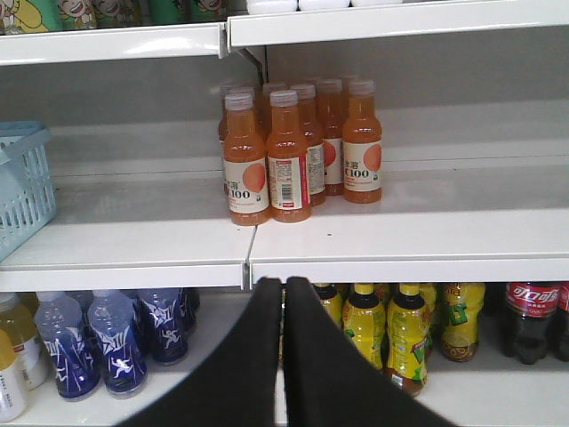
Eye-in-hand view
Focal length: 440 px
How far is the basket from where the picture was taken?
66.0cm.

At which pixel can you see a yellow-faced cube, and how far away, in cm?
I don't see the yellow-faced cube anywhere in the frame.

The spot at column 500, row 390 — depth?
71.7cm.

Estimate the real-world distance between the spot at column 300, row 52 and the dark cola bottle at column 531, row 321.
61.2cm.

